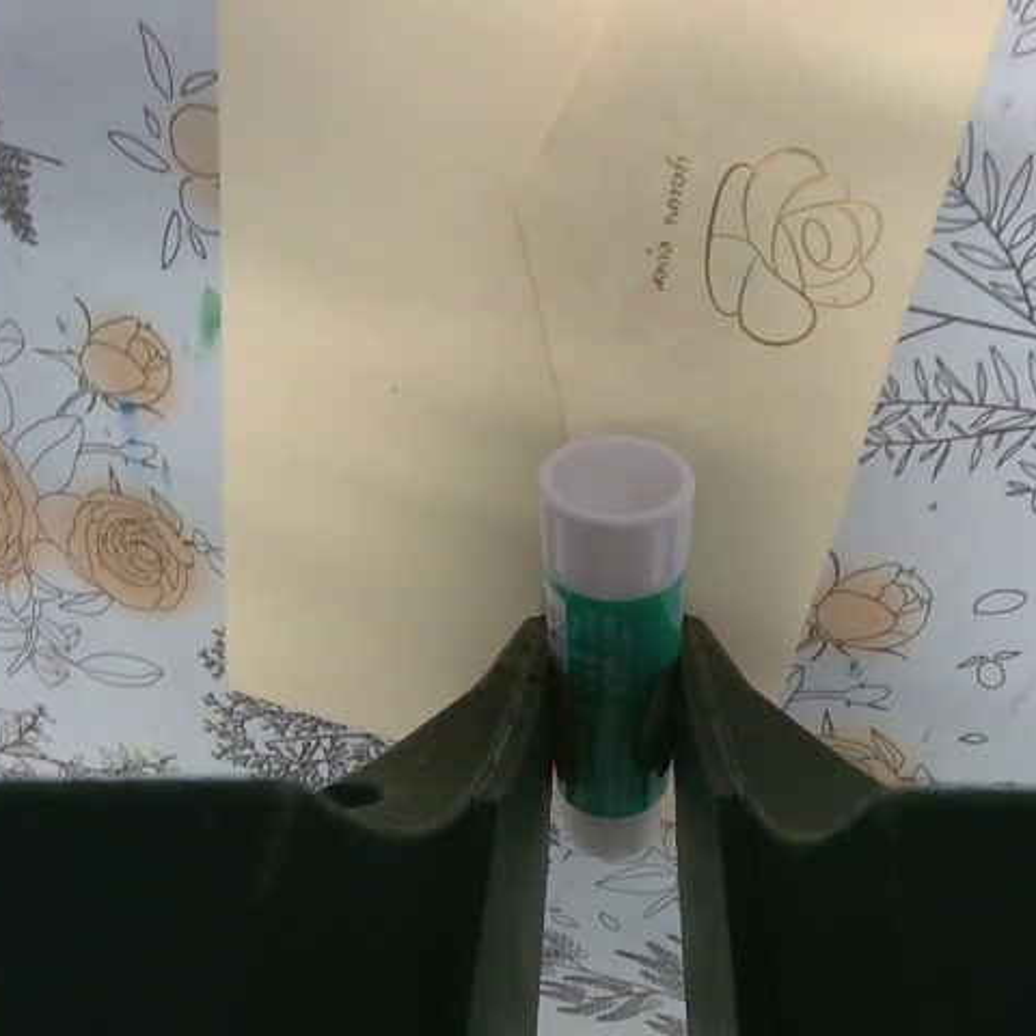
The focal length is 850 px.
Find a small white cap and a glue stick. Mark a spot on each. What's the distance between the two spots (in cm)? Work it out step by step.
Small white cap: at (609, 840), depth ≈ 13.7 cm
Glue stick: at (614, 491), depth ≈ 10.4 cm
Offset in the image plane ≈ 5.5 cm
Depth offset = 13.7 - 10.4 = 3.3 cm
Total distance = √(offset in the image plane² + depth offset²) = √(5.5² + 3.3²) = 6.4 cm
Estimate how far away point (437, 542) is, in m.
0.155
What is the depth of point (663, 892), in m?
0.178
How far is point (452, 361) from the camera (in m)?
0.141
